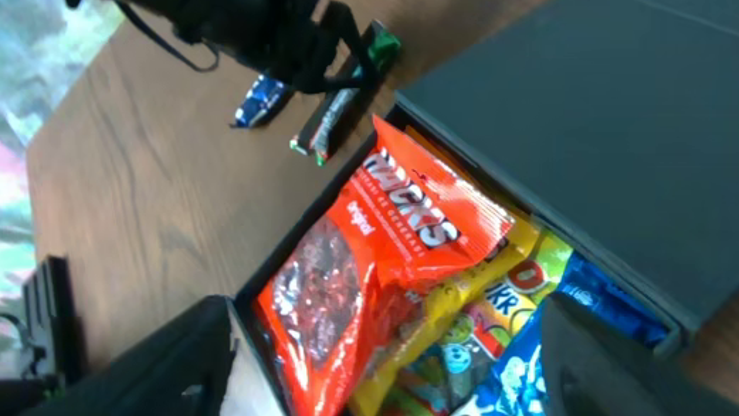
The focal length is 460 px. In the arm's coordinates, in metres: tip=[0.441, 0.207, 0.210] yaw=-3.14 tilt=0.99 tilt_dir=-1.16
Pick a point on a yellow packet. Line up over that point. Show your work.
Yellow packet: at (460, 288)
Going straight down, the gripper lands at: (575, 366)
Offset right in the image ≈ -0.048 m
Offset up in the image ≈ 0.040 m
Image right, in the arm's axes = (cos(yaw), sin(yaw)) = (cos(-3.14), sin(-3.14)) = (-1.000, -0.002)
Image up, in the arm's axes = (-sin(yaw), cos(yaw)) = (0.002, -1.000)
Move = offset right * image right + offset up * image up = -0.048 * (-1.000, -0.002) + 0.040 * (0.002, -1.000) = (0.048, -0.040) m
New position = tip + move = (0.441, 0.207) + (0.048, -0.040) = (0.489, 0.167) m
Distance to move = sqrt(0.048^2 + (-0.040)^2) = 0.062 m
Already lined up (within 0.02 m)? 0.062 >= 0.02, so no
